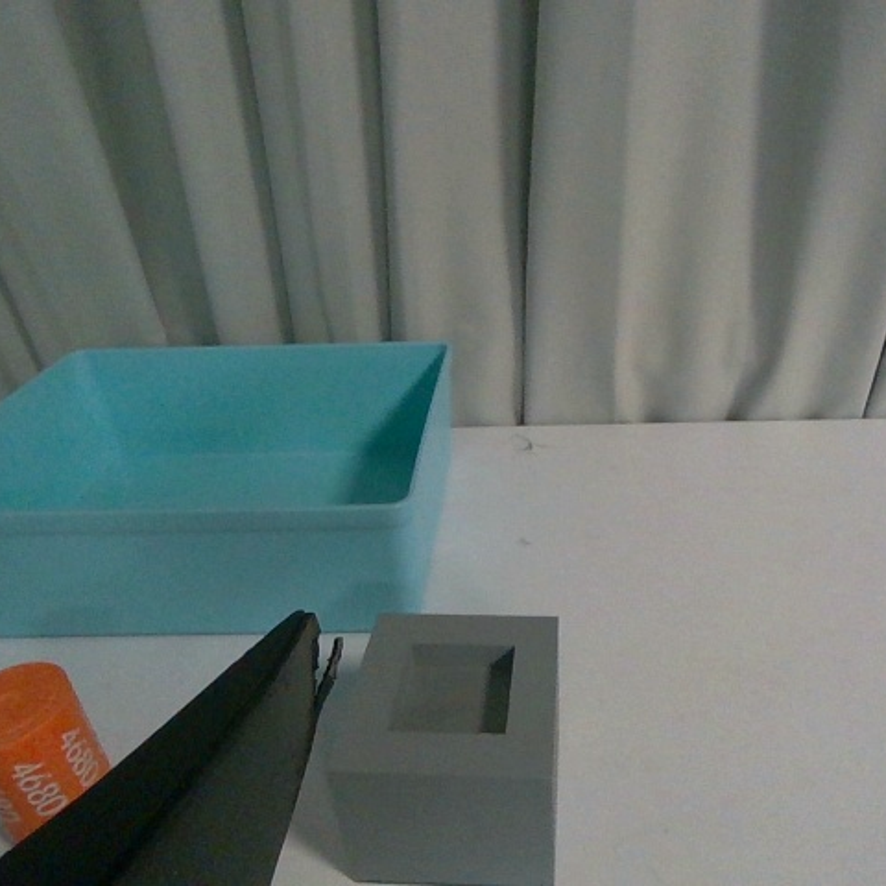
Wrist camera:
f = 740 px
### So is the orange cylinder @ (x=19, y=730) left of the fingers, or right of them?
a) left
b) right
a

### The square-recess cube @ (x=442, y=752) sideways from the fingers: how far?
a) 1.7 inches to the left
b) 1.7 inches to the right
a

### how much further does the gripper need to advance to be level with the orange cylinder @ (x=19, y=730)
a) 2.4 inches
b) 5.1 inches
b

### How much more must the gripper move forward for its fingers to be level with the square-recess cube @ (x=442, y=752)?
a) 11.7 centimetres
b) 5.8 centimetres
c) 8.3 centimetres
a

